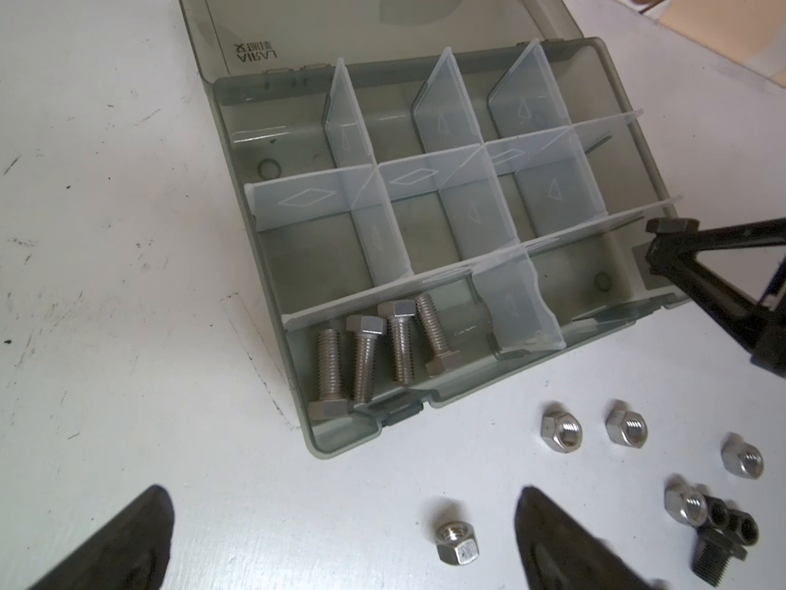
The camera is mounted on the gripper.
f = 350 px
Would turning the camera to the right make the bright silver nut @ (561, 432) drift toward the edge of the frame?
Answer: no
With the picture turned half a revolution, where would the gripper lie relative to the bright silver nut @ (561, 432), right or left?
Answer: right
